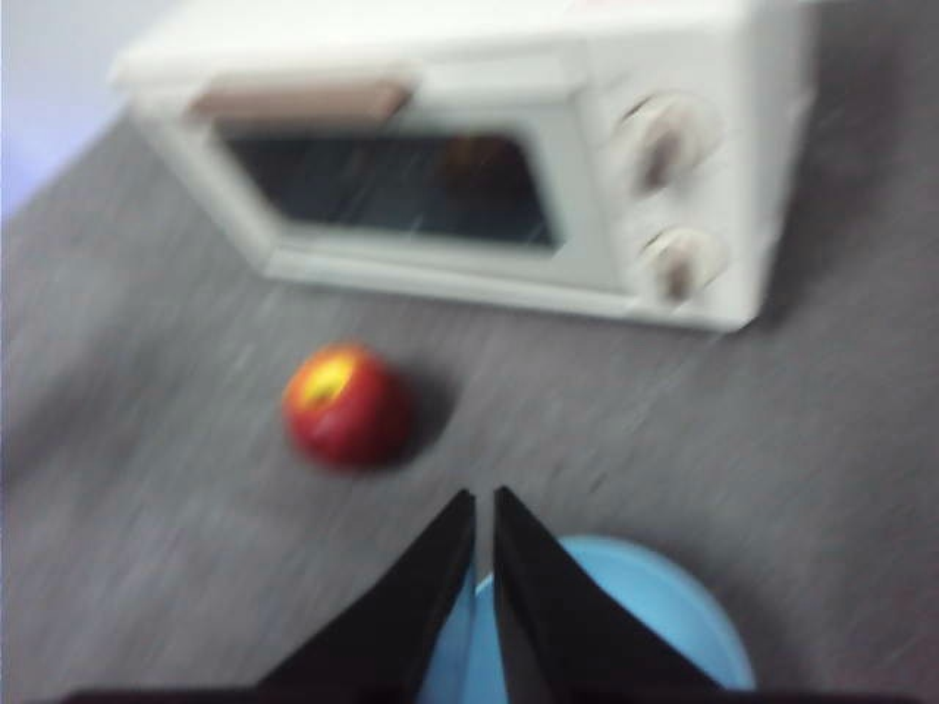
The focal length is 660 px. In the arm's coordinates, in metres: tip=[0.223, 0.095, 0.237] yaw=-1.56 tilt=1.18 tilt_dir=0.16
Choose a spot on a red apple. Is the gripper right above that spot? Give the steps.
Red apple: at (344, 405)
Where the gripper would land: below the picture
Offset right in the picture ≈ -0.127 m
Offset up in the picture ≈ 0.168 m
Picture right, in the arm's axes = (cos(yaw), sin(yaw)) = (cos(-1.56), sin(-1.56)) = (0.011, -1.000)
Picture up, in the arm's axes = (-sin(yaw), cos(yaw)) = (1.000, 0.011)
Move = offset right * picture right + offset up * picture up = -0.127 * (0.011, -1.000) + 0.168 * (1.000, 0.011) = (0.167, 0.129) m
New position = tip + move = (0.223, 0.095) + (0.167, 0.129) = (0.390, 0.224) m
Distance to move = sqrt(0.167^2 + 0.129^2) = 0.211 m
Lined up (within 0.02 m)? 0.211 >= 0.02, so no
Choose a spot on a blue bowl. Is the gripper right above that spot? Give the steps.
Blue bowl: at (668, 602)
Where the gripper would land: below the picture
Offset right in the picture ≈ 0.021 m
Offset up in the picture ≈ 0.054 m
Picture right, in the arm's axes = (cos(yaw), sin(yaw)) = (cos(-1.56), sin(-1.56)) = (0.011, -1.000)
Picture up, in the arm's axes = (-sin(yaw), cos(yaw)) = (1.000, 0.011)
Move = offset right * picture right + offset up * picture up = 0.021 * (0.011, -1.000) + 0.054 * (1.000, 0.011) = (0.054, -0.020) m
New position = tip + move = (0.223, 0.095) + (0.054, -0.020) = (0.277, 0.075) m
Distance to move = sqrt(0.054^2 + (-0.020)^2) = 0.058 m
Lined up (within 0.02 m)? 0.058 >= 0.02, so no
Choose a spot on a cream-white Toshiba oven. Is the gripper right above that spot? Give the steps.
Cream-white Toshiba oven: at (470, 160)
Where the gripper would land: below the picture
Offset right in the picture ≈ -0.028 m
Offset up in the picture ≈ 0.248 m
Picture right, in the arm's axes = (cos(yaw), sin(yaw)) = (cos(-1.56), sin(-1.56)) = (0.011, -1.000)
Picture up, in the arm's axes = (-sin(yaw), cos(yaw)) = (1.000, 0.011)
Move = offset right * picture right + offset up * picture up = -0.028 * (0.011, -1.000) + 0.248 * (1.000, 0.011) = (0.248, 0.031) m
New position = tip + move = (0.223, 0.095) + (0.248, 0.031) = (0.471, 0.126) m
Distance to move = sqrt(0.248^2 + 0.031^2) = 0.250 m
Lined up (within 0.02 m)? 0.250 >= 0.02, so no
